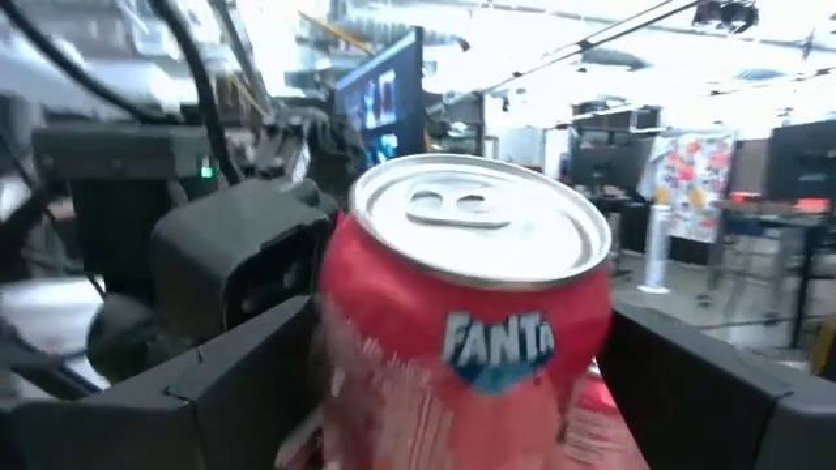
Looking through the wrist camera, the vertical separation between the gripper's forward line and the red can at pixel (465, 280) is 23 millimeters up.
